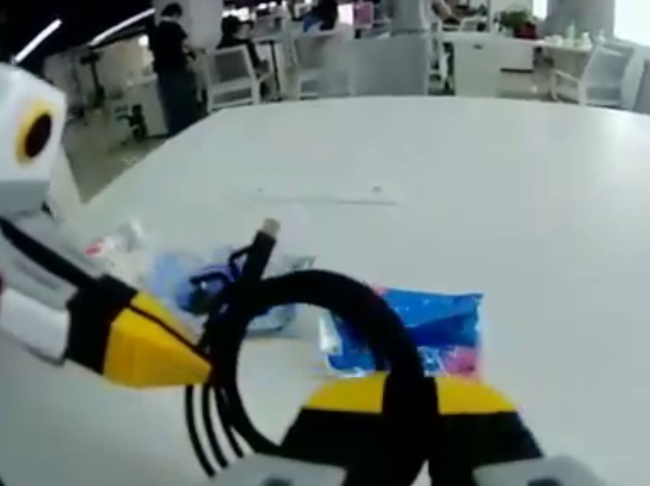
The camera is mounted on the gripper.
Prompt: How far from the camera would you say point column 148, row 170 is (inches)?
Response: 31.8in

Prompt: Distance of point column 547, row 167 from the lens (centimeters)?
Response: 50.8cm

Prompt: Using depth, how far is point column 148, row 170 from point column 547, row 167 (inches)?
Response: 34.4in

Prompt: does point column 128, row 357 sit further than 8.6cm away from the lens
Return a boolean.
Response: true

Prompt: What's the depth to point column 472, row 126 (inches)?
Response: 27.3in

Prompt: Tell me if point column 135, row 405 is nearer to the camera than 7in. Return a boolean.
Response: false

